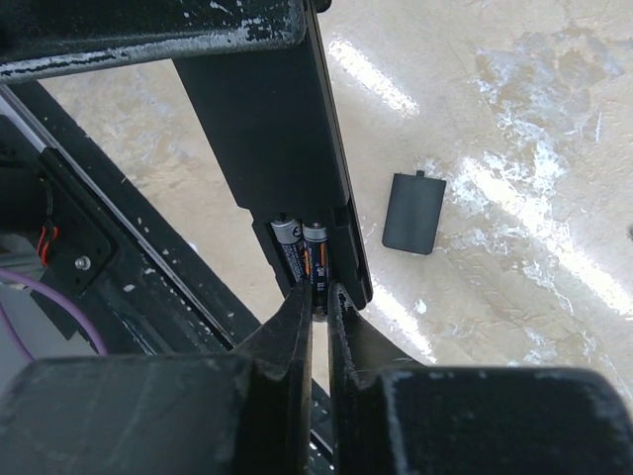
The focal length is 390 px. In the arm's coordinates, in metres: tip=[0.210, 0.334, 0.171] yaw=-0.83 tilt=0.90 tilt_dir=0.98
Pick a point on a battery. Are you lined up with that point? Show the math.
Battery: pixel (287, 232)
Where the gripper would land, going straight down: (320, 290)
Error right in the image ~ -0.005 m
Error up in the image ~ 0.022 m
Image right, in the arm's axes = (cos(yaw), sin(yaw)) = (cos(-0.83), sin(-0.83)) = (0.675, -0.738)
Image up, in the arm's axes = (-sin(yaw), cos(yaw)) = (0.738, 0.675)
Move = error right * image right + error up * image up = -0.005 * (0.675, -0.738) + 0.022 * (0.738, 0.675) = (0.013, 0.019) m
New position = tip + move = (0.210, 0.334) + (0.013, 0.019) = (0.223, 0.353) m
Length of the move = sqrt(0.013**2 + 0.019**2) = 0.023 m
Lined up (within 0.02 m)? 0.023 >= 0.02, so no
